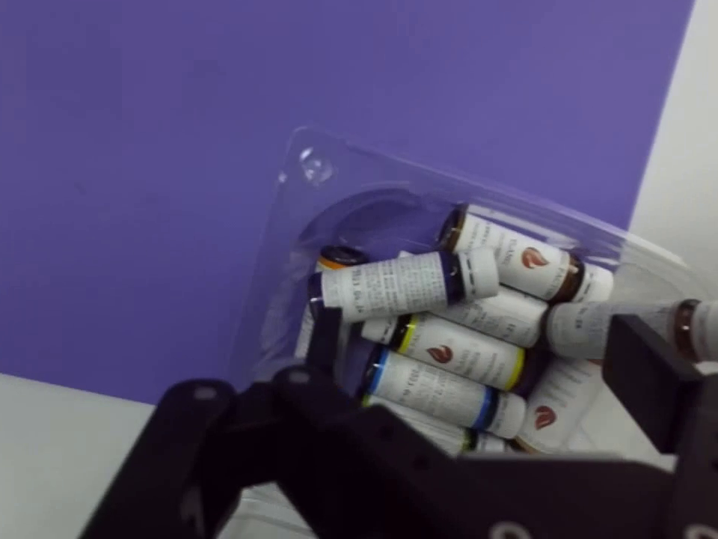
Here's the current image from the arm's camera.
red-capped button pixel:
Not in this picture.
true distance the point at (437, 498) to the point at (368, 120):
210 mm.
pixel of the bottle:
(385, 287)
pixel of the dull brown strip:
Can't see any dull brown strip.
